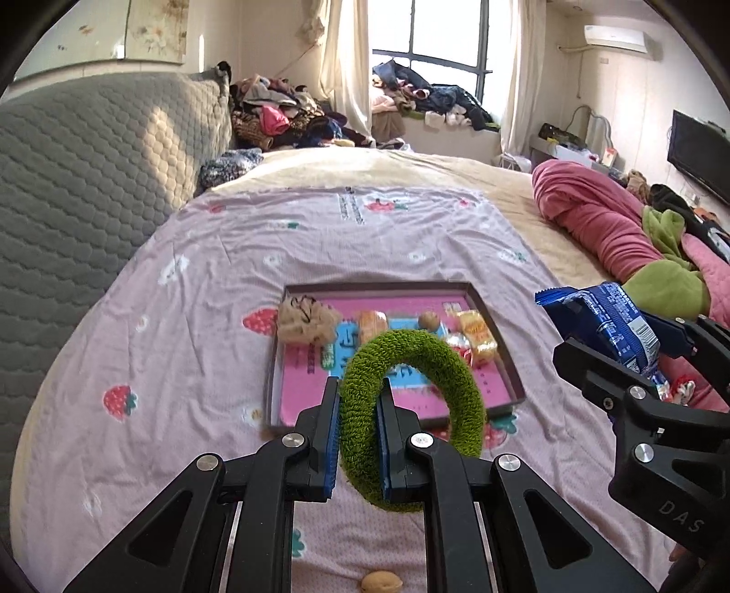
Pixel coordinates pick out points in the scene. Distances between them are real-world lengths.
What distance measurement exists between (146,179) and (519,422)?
1077 millimetres

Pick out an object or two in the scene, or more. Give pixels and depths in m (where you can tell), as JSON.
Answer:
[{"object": "tray", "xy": [502, 365], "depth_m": 0.349}, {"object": "green hair ring", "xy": [411, 411]}]

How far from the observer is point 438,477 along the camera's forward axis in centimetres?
6.3

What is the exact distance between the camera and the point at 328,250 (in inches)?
21.06

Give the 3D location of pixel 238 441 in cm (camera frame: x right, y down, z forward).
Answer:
(-13.5, 14.3, 26.9)

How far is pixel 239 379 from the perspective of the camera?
1.088 feet

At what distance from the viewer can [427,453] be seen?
0.238 feet

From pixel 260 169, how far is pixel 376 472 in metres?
1.283

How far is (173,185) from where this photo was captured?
0.765m

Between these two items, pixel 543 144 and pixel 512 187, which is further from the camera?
pixel 543 144

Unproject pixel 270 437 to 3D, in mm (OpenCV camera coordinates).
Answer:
(-100, 139, 283)

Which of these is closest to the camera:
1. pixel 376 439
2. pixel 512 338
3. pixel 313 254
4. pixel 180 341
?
pixel 376 439

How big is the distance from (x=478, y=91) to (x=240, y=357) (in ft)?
12.432

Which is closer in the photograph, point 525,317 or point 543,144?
point 525,317

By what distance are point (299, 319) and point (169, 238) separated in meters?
0.484

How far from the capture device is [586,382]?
0.273 feet

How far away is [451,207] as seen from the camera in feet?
2.451

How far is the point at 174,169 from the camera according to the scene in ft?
2.474
